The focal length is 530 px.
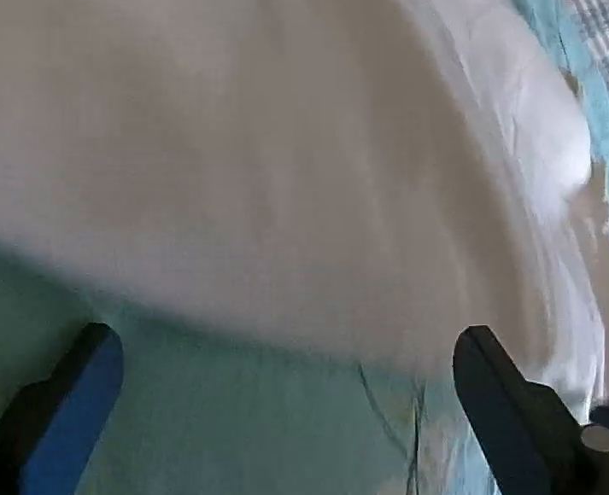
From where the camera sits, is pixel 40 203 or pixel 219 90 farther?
pixel 219 90

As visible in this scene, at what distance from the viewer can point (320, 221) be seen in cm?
16.5

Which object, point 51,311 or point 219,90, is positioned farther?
point 219,90

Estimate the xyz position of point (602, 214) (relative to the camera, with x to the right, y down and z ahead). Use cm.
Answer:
(26.7, -2.3, 42.0)

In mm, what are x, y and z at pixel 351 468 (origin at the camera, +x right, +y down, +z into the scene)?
(16, 74, 166)

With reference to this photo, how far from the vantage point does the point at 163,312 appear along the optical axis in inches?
5.14

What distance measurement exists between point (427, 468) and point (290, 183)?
125 mm

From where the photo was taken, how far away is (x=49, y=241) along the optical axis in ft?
0.367

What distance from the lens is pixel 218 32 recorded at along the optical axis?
15.3 centimetres

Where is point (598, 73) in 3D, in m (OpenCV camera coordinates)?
(0.335, -0.187, 0.509)

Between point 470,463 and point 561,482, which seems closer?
point 561,482

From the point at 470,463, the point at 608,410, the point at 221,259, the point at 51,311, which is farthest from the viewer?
the point at 608,410

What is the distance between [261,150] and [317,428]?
0.088 m

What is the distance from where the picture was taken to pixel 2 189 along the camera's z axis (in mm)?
105

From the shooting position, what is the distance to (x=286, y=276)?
0.509 feet

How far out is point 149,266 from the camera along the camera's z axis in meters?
0.129

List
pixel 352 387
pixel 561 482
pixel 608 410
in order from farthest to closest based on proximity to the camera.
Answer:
pixel 608 410 > pixel 352 387 > pixel 561 482

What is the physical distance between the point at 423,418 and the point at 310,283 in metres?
0.080

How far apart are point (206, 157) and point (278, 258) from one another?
3.6cm

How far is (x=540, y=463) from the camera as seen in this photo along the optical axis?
0.233 feet

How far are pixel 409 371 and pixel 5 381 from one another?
0.456 ft

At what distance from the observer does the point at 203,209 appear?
0.140m

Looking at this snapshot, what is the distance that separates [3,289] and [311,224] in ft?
0.303
